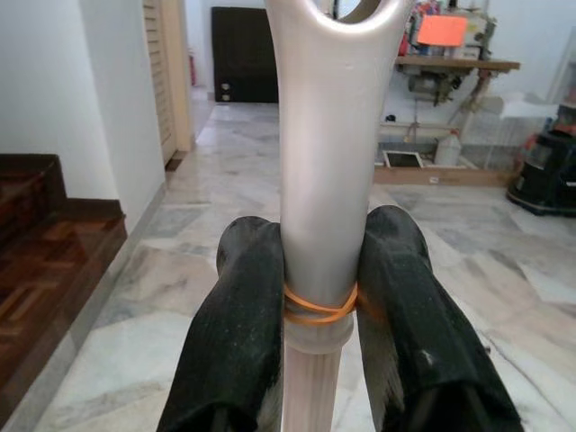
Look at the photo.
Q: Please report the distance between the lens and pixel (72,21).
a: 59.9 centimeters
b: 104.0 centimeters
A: b
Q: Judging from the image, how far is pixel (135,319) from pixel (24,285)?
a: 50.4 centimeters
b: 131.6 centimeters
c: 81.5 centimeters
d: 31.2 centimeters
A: d
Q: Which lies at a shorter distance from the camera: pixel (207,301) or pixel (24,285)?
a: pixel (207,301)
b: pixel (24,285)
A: a
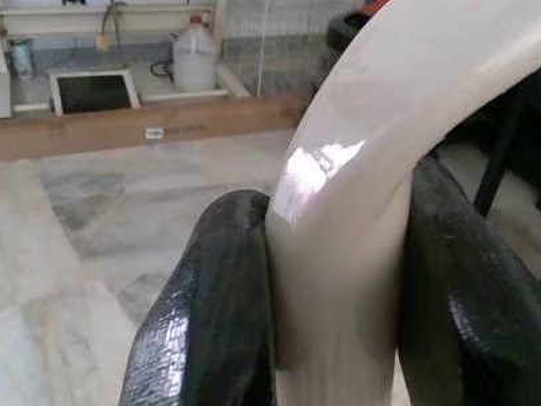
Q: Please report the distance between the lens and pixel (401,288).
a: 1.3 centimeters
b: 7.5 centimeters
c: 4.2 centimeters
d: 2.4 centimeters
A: b
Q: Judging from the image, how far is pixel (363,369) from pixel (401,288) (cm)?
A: 1.7 centimeters
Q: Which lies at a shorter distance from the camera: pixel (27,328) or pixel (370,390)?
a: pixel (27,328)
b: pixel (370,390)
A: b
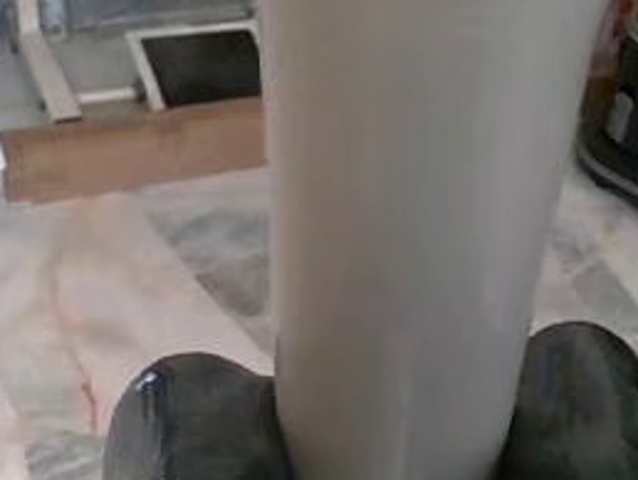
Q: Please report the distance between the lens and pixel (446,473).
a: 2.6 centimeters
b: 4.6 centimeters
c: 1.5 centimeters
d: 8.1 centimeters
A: d
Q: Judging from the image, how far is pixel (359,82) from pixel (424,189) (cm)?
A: 0.8 centimeters
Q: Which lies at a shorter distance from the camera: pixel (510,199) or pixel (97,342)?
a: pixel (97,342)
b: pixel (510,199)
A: b
